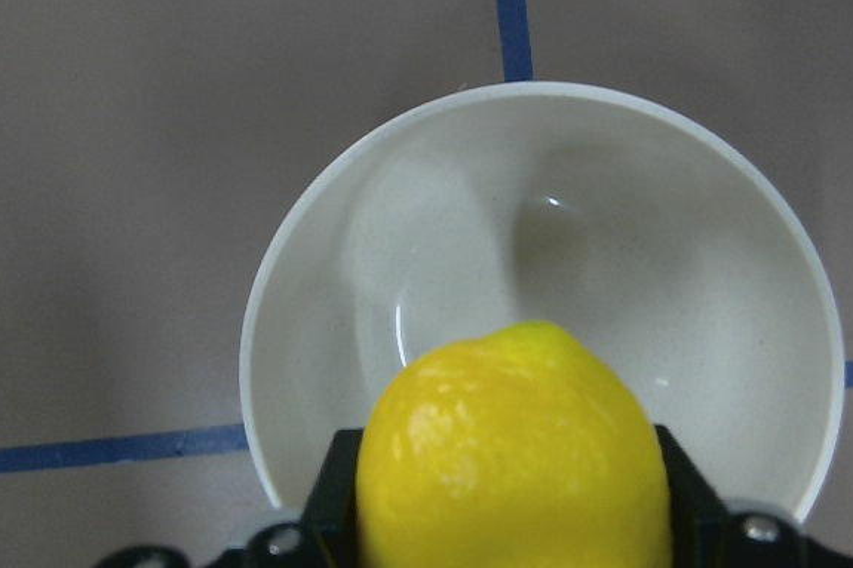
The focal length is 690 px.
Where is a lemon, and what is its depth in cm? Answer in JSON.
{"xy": [509, 453], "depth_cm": 12.0}
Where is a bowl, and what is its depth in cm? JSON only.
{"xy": [574, 205], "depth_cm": 23.9}
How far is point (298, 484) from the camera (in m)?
0.18
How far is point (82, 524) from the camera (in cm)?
26.3
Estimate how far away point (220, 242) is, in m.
0.25
